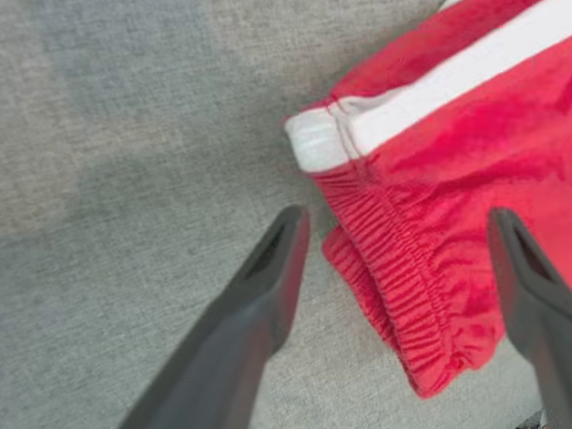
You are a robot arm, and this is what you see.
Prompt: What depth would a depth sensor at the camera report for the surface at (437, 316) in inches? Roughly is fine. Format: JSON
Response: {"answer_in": 6}

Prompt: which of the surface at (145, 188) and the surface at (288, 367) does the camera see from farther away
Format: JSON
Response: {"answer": "surface at (288, 367)"}

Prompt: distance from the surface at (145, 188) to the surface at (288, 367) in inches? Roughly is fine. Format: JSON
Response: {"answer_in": 4}

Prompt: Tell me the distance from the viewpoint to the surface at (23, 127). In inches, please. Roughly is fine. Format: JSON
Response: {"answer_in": 5}

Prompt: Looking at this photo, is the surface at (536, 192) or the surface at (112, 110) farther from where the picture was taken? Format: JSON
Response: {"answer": "surface at (536, 192)"}

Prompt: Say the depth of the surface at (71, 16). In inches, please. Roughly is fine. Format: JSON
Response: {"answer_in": 5}

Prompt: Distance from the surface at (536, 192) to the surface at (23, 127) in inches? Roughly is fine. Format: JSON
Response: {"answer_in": 7}

